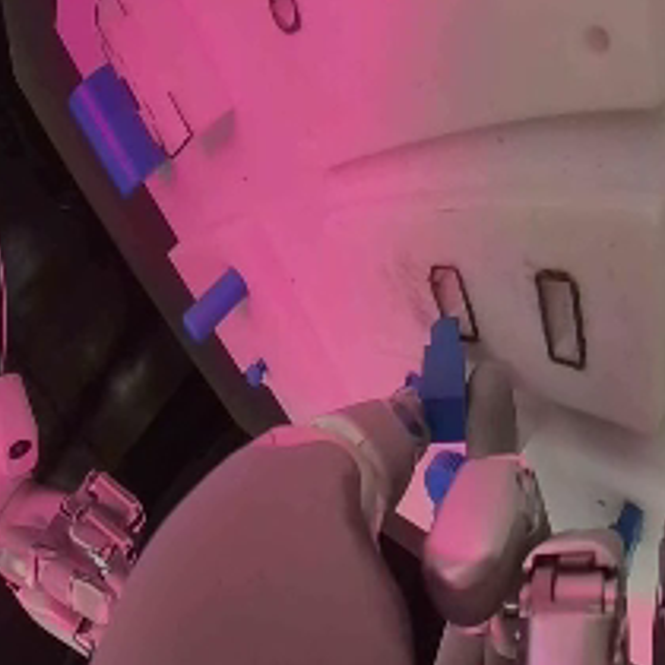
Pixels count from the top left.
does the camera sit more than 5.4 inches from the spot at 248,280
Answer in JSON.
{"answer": true}

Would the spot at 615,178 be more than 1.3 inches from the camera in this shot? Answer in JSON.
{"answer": true}

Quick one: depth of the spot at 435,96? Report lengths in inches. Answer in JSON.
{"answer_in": 3.9}

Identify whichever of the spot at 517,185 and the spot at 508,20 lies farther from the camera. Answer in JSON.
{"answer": "spot at 517,185"}

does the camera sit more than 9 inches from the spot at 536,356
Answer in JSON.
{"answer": false}

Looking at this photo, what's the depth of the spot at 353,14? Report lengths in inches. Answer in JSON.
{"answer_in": 4.1}

